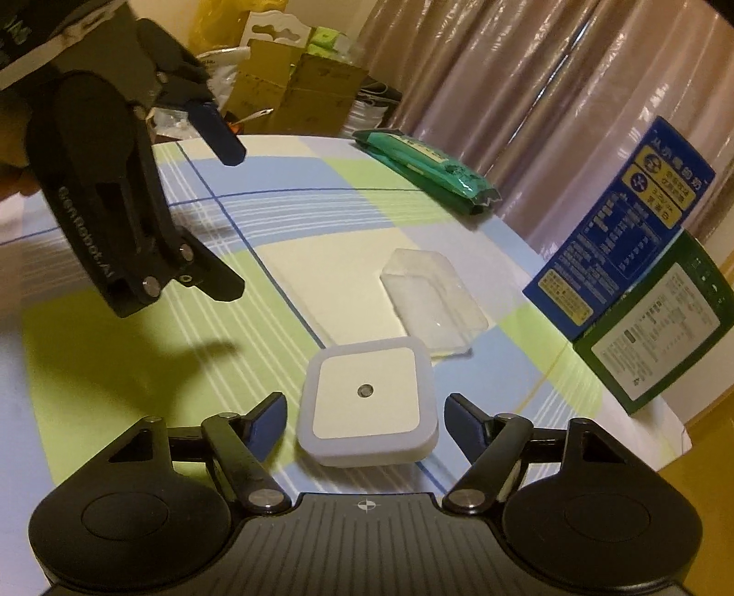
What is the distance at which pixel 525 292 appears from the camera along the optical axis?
0.367 meters

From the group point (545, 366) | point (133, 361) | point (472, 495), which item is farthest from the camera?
point (545, 366)

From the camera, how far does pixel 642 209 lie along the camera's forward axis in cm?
25.3

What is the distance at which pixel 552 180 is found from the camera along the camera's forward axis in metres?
1.084

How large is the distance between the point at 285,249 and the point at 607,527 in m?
0.240

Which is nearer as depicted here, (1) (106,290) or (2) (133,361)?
(1) (106,290)

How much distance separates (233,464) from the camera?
67 mm

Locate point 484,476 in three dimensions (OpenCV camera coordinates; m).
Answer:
(0.025, 0.034, 0.064)

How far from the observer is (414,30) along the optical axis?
1194 millimetres

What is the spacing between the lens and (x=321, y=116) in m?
1.063

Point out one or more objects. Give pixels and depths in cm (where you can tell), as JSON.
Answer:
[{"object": "clear plastic box", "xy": [431, 303]}, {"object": "checked tablecloth", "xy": [285, 202], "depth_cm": 28.4}, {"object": "white square night light", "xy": [367, 404], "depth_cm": 12.9}]

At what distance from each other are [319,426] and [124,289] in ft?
0.284

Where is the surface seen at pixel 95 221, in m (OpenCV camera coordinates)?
(-0.079, -0.028, 0.075)

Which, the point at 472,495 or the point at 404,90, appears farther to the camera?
the point at 404,90

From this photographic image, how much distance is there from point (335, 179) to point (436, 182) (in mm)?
162

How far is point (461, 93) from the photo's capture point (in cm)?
116.5

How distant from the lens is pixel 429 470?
169mm

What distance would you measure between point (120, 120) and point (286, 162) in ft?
0.922
